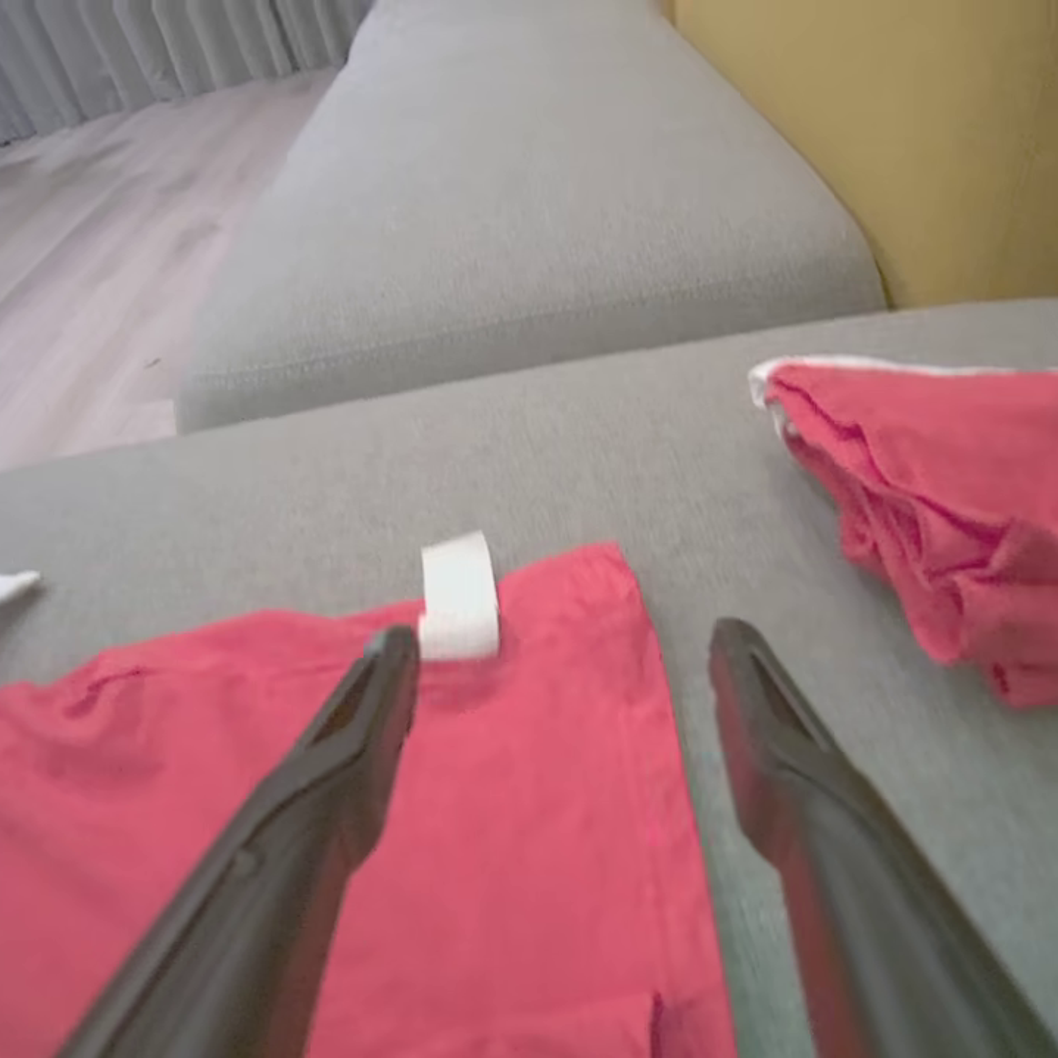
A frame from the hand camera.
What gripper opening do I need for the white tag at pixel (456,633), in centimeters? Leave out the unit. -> 2.5
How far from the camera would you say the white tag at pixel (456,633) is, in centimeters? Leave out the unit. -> 23.1
